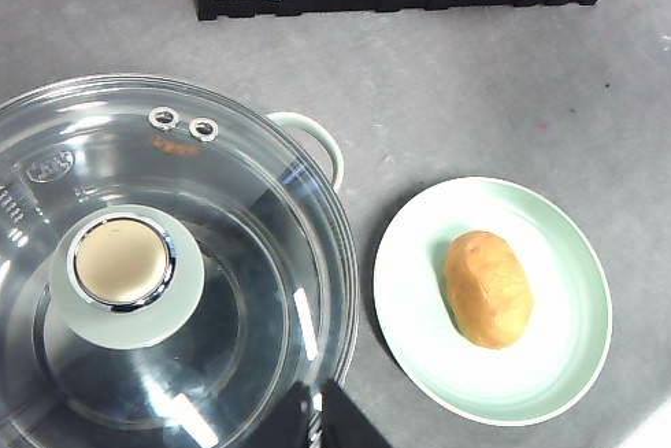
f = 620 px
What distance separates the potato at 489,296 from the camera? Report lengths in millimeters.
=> 471 mm
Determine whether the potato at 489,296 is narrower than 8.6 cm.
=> yes
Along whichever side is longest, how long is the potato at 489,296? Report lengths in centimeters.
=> 9.1 cm
